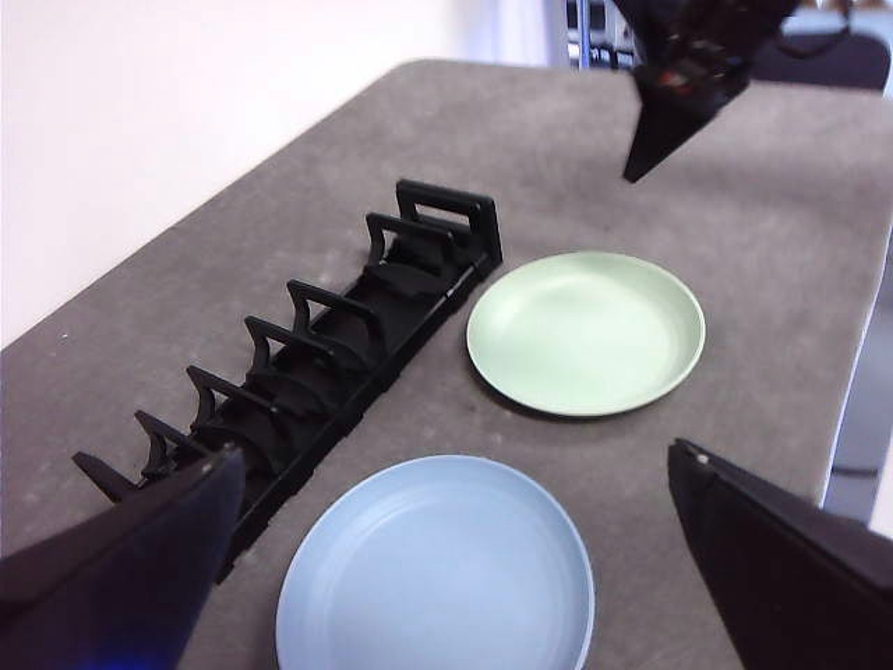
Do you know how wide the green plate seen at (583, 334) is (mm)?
Around 202 millimeters
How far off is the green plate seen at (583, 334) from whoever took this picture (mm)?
Around 566 millimeters
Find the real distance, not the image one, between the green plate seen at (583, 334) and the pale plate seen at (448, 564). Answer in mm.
Around 240 millimeters
